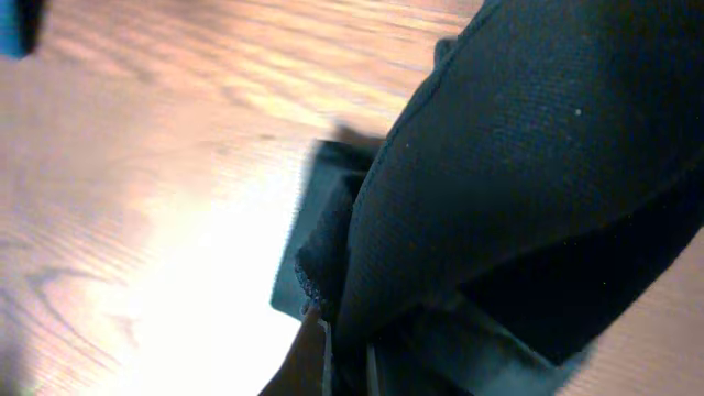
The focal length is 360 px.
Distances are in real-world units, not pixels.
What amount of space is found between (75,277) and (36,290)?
5.4cm

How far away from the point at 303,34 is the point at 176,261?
211 millimetres

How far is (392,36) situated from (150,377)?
0.355 m

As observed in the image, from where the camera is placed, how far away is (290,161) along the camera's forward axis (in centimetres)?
26.6

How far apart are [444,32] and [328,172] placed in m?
0.119

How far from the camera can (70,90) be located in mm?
313

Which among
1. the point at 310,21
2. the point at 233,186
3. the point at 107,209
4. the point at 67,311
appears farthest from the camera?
the point at 67,311

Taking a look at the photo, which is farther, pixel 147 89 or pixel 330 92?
pixel 147 89

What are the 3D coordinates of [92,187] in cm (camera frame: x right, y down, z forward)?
(-23.0, -0.8, 31.8)

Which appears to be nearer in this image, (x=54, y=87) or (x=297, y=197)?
(x=297, y=197)

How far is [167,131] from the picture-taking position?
29.1 cm

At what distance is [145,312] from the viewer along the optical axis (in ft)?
1.041

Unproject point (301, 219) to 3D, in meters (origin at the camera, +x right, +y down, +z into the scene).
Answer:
(-0.035, 0.017, 0.265)

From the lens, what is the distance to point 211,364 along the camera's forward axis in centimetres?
30.4

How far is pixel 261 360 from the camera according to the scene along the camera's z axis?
0.290 meters

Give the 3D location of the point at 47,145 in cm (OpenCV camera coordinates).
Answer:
(-27.9, -4.7, 32.7)

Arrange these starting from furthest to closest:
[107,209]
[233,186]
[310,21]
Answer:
[107,209] → [233,186] → [310,21]

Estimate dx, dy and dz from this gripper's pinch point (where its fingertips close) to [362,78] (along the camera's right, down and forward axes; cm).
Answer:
(1.0, -11.6, 15.1)

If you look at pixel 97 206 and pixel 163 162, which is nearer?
pixel 163 162

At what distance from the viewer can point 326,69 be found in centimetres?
25.1

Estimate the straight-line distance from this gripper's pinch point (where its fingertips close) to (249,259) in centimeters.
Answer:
20.5

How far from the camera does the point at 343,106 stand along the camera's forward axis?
0.251 metres

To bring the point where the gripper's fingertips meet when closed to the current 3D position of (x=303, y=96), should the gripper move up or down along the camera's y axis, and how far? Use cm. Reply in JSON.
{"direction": "up", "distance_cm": 10.7}

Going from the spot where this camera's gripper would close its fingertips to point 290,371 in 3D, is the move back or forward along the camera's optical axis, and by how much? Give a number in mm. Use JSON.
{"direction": "back", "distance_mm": 33}

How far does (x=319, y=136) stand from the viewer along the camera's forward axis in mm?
258

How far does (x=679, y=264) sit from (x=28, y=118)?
1.709 ft

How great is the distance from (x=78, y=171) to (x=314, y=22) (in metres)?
0.252
